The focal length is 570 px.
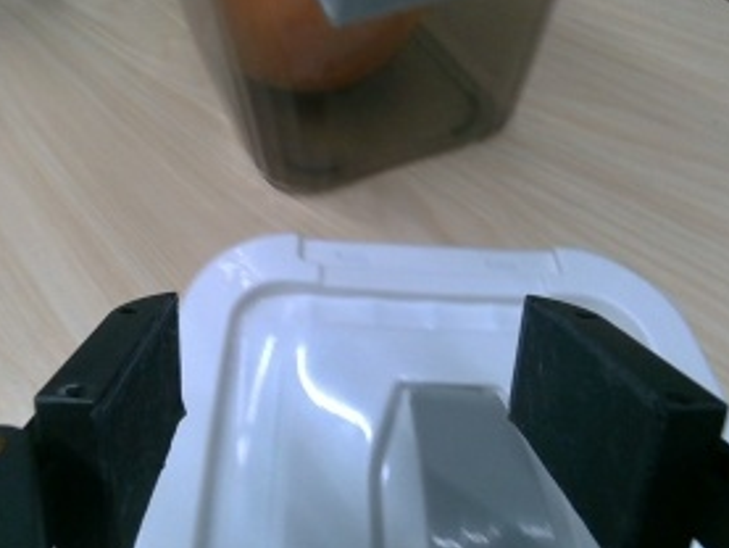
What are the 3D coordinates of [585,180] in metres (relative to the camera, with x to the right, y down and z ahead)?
(0.094, -0.040, 0.262)

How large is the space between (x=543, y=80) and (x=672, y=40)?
7.9 centimetres

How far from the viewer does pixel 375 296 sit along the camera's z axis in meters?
0.193

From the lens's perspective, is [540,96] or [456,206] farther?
[540,96]

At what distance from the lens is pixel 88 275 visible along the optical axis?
228mm

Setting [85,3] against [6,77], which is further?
[85,3]

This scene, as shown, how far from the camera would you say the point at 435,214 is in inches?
9.82

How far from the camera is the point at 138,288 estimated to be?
8.79 inches

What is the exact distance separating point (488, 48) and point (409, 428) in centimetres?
15.1

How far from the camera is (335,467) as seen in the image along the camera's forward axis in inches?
6.12

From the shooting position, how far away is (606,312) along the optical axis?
20.7 cm

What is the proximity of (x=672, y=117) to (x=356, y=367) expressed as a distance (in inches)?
8.31

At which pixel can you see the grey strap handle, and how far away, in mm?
(464,488), 157 mm

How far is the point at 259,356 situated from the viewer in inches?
6.86

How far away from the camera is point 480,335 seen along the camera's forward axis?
185 mm

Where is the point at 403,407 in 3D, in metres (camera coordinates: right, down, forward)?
(0.011, 0.039, 0.169)

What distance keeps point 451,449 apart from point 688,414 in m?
0.100

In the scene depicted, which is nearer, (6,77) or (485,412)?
(485,412)
